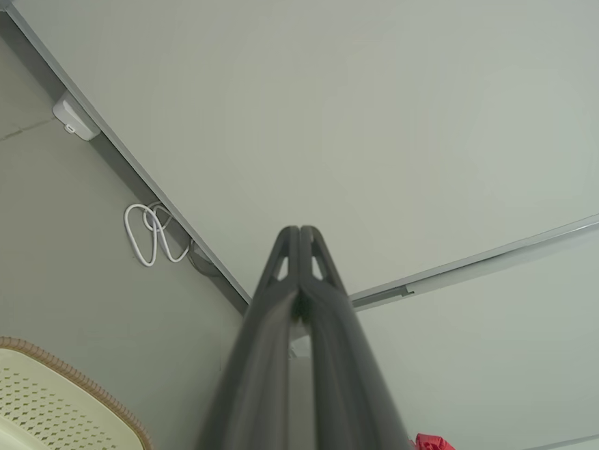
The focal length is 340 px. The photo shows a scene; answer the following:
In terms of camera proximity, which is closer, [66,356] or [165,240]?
[66,356]

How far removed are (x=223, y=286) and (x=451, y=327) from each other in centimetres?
70.3

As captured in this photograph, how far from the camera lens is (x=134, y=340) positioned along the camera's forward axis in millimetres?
685

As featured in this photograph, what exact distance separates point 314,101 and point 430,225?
41.1 centimetres

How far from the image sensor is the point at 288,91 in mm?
653

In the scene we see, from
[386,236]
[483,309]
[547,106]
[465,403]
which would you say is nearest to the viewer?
[547,106]

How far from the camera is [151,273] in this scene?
79.1cm

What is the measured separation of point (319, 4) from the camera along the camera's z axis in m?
0.566

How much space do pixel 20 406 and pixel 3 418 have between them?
29 millimetres

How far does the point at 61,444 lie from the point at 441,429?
4.381 ft

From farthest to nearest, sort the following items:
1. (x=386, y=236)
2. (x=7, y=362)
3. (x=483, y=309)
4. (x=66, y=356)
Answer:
(x=483, y=309) → (x=386, y=236) → (x=66, y=356) → (x=7, y=362)

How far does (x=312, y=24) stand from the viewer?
23.02 inches

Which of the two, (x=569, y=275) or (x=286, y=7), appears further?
(x=569, y=275)

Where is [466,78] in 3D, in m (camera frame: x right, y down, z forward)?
(0.319, -0.281, 0.616)

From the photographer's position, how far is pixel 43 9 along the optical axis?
0.594m

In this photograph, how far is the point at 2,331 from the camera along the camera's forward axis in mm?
483

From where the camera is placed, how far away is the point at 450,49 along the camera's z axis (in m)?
0.590

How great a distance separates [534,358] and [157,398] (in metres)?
1.103

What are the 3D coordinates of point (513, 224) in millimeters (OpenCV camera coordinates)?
(519, -1, 789)

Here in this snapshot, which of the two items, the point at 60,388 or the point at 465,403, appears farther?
the point at 465,403

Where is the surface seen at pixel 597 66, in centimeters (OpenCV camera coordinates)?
(55.6, -29.5, 57.6)

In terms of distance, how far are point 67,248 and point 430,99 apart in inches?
29.47

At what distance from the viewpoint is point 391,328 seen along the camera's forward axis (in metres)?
1.031
